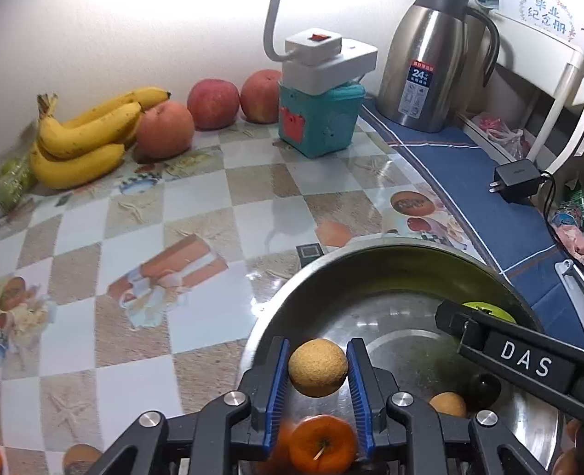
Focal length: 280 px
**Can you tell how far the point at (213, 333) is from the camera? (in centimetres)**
Looks like 18.2 cm.

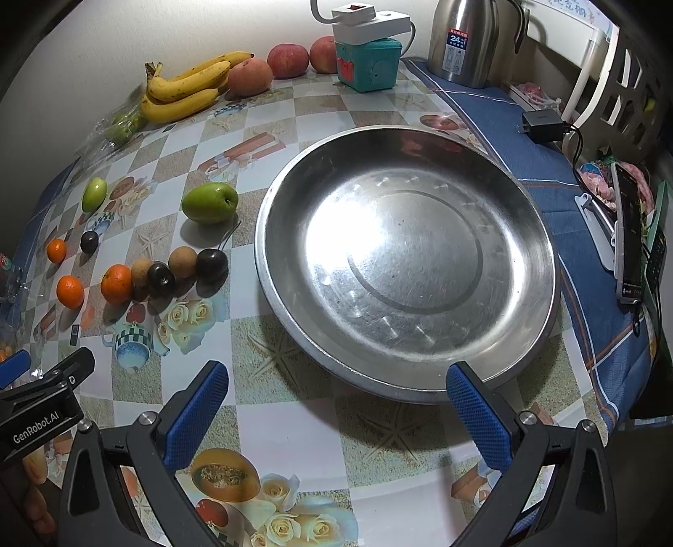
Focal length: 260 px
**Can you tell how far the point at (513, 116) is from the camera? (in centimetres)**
Looks like 29.2 cm.

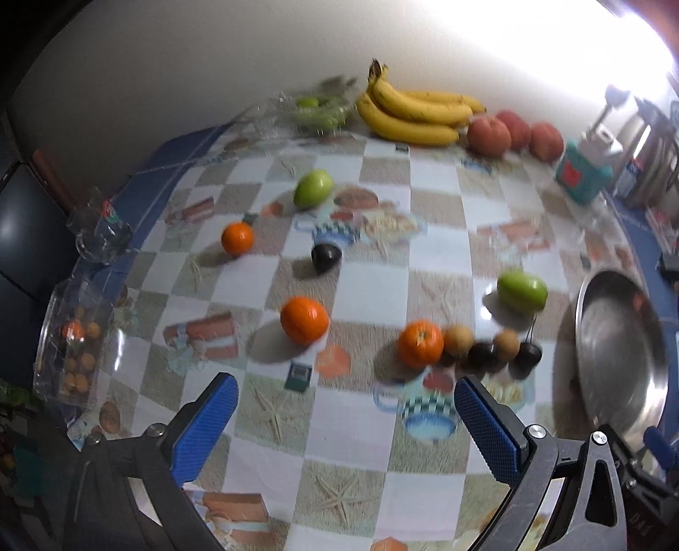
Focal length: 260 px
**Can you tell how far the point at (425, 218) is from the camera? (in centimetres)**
Looks like 27.9 cm.

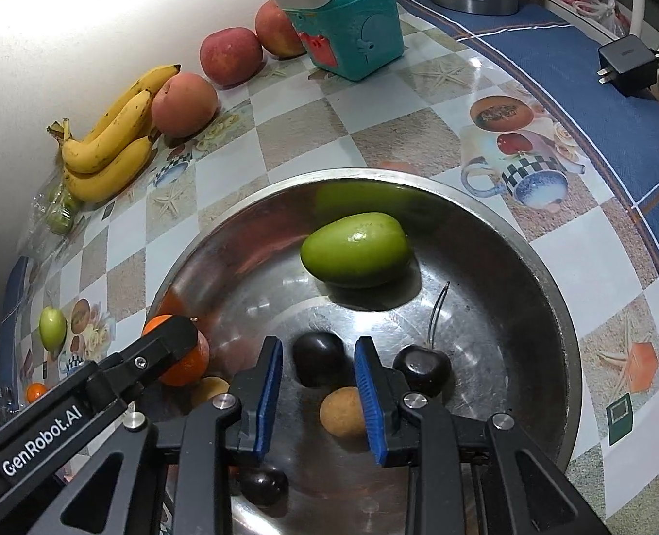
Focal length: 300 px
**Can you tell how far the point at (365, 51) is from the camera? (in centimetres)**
Looks like 19.8 cm.

